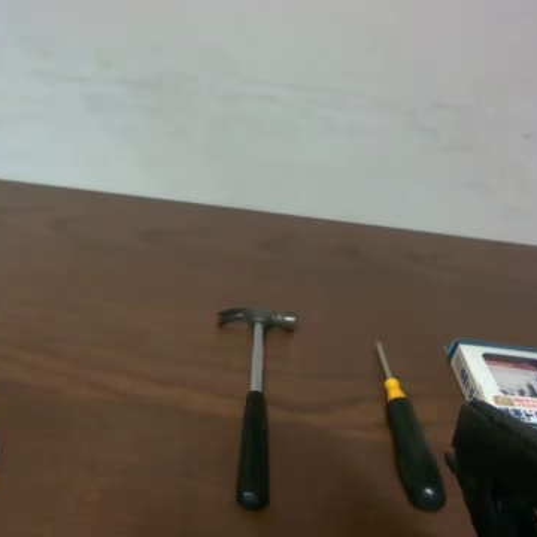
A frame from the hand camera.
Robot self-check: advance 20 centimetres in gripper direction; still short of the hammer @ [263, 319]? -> Yep.
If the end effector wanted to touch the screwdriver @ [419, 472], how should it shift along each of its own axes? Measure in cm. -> Right by 11.7 centimetres, down by 15.5 centimetres and forward by 13.5 centimetres.
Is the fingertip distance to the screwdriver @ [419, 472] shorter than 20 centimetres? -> Nope.
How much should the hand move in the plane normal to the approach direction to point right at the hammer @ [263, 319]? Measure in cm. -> Right by 3.6 centimetres and down by 14.0 centimetres.
